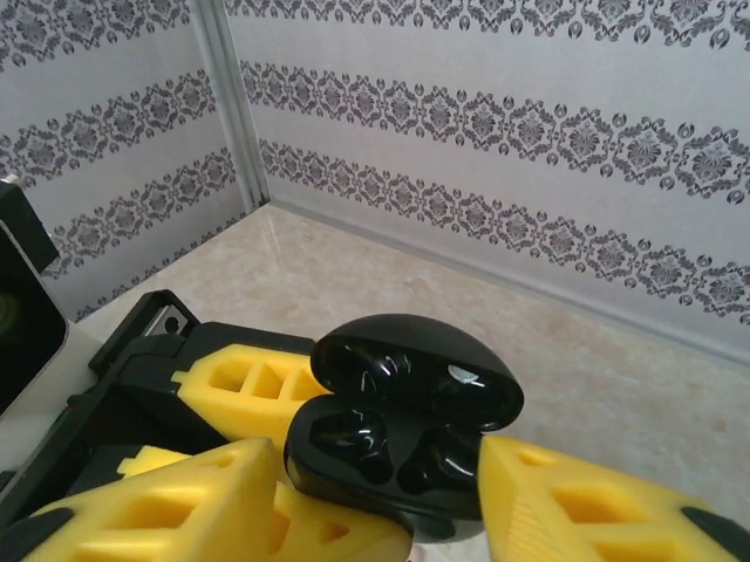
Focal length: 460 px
Prompt: Can you tell how far the black charging case at [399, 451] is from the camera? Give it in mm. Number only.
Response: 97

Prompt: How far should you strafe to line up with the black charging case at [399, 451]? Give it in mm. Number only. Positive means right.
Response: 4

